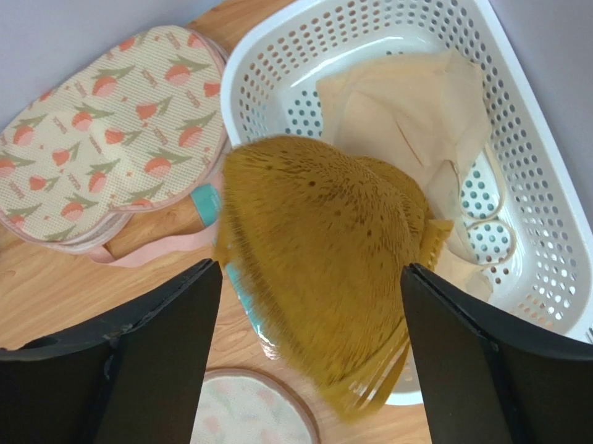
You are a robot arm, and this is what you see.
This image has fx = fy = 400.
What distance is the pink loop strap from the robot's fingertips in inches?
Answer: Distance from the fingertips to the pink loop strap: 12.9 inches.
Does aligning the hand with the bag at (114, 143) involve moving right?
Answer: No
I need to center on the white basket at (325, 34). Shift left or right?
Answer: Relative to the end effector, the white basket falls on the right.
